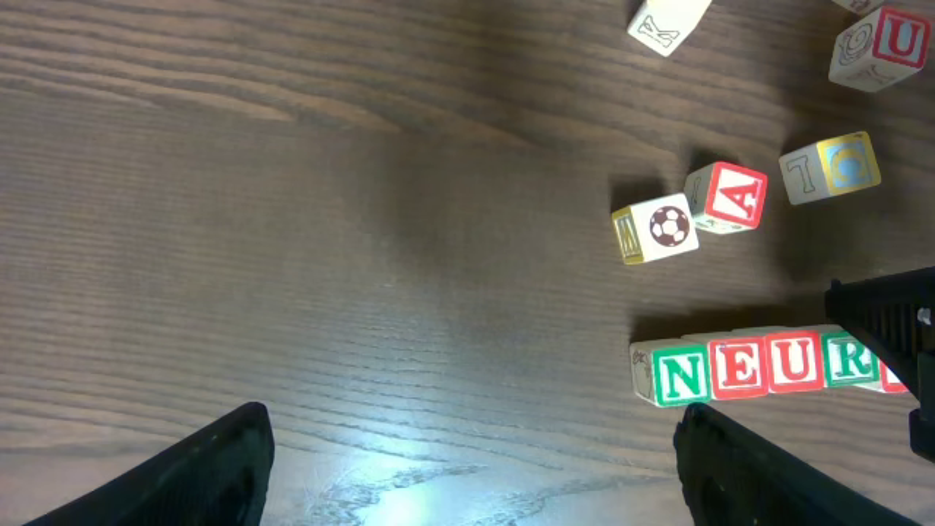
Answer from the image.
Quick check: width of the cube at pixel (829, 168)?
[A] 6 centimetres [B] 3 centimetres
[B] 3 centimetres
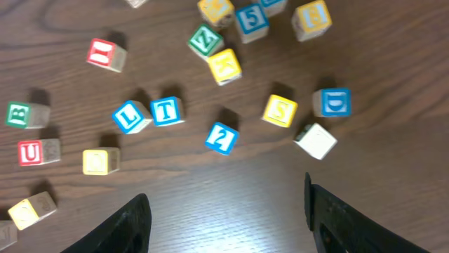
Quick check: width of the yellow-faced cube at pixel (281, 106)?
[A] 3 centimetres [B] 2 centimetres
[A] 3 centimetres
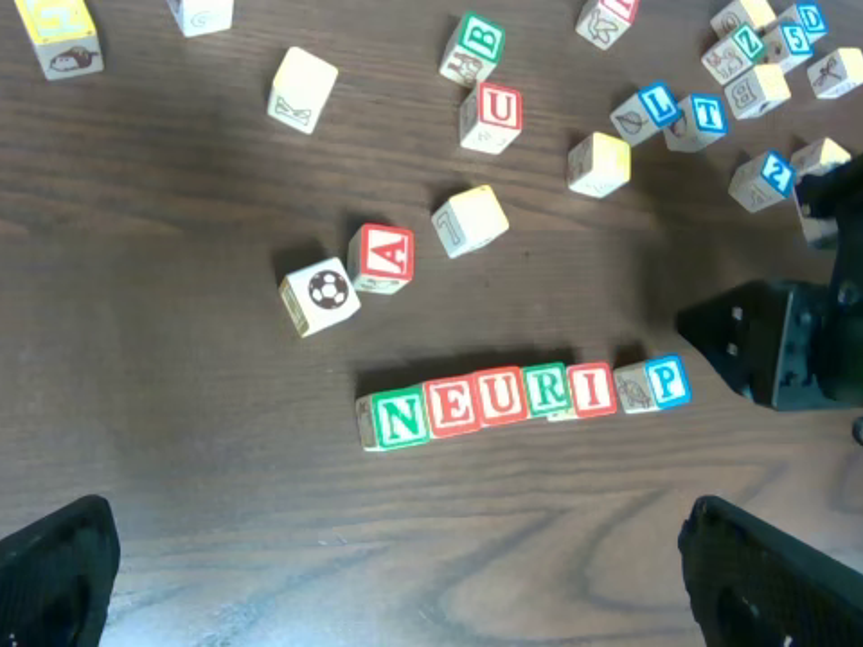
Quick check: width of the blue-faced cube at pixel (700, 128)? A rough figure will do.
4 centimetres
